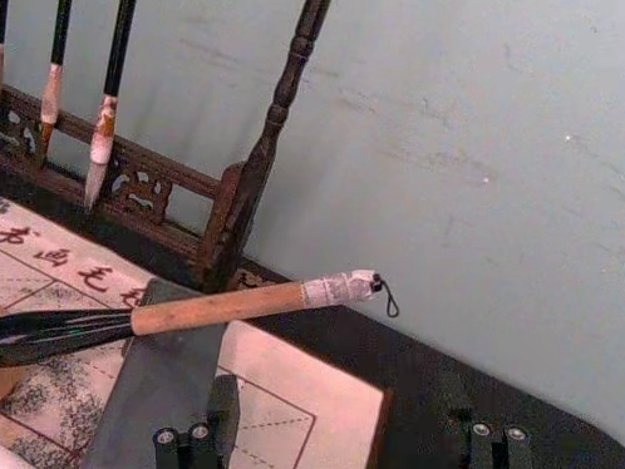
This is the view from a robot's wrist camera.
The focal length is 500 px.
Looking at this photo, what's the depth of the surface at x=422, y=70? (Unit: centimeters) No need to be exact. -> 37
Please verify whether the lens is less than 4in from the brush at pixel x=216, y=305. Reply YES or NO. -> NO
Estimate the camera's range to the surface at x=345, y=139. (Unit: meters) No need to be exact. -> 0.40
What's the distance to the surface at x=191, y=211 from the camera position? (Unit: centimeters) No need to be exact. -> 46
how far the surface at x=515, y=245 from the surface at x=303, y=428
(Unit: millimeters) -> 221
